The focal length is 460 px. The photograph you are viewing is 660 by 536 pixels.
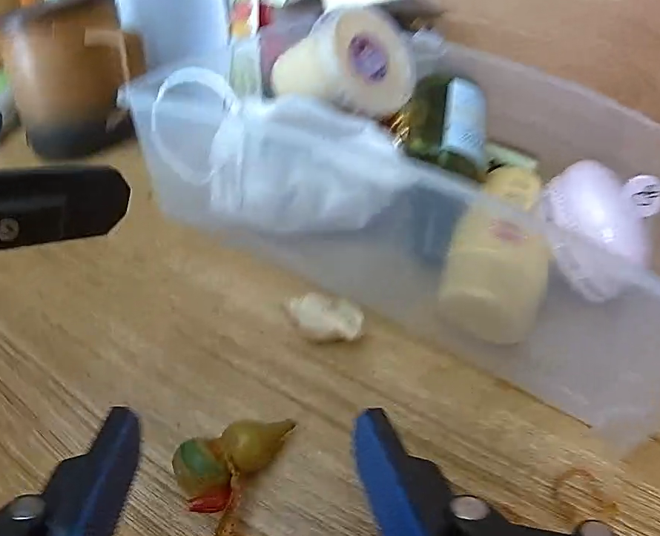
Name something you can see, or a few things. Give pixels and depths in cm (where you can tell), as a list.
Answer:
- clear plastic bin [644, 384]
- dark green bottle [456, 125]: 19.3 cm
- round pink case [601, 231]: 16.8 cm
- limp white drawstring bag [295, 169]: 15.8 cm
- yellow tube [496, 273]: 13.9 cm
- small gourd charm [233, 454]: 12.7 cm

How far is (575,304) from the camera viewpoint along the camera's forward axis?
127 mm

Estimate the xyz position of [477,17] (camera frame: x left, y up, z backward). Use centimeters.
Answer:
(-12.4, 19.7, -31.3)

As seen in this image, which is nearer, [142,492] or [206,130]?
[142,492]

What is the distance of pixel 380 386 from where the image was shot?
0.165 metres

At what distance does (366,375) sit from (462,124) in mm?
116

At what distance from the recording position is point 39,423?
0.139 metres

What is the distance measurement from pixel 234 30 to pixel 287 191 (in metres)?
0.195

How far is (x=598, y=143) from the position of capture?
0.226m

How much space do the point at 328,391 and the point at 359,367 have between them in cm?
1.6

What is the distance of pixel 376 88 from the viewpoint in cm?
23.4

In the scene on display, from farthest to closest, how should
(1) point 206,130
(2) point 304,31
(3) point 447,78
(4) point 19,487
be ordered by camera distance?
(2) point 304,31 > (3) point 447,78 > (1) point 206,130 > (4) point 19,487

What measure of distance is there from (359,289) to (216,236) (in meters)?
0.077

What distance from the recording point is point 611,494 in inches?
5.26

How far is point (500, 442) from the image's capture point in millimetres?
150

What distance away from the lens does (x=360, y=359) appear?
0.569 ft

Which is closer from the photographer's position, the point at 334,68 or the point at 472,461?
the point at 472,461

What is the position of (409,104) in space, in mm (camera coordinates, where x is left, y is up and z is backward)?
(-44, 85, -227)
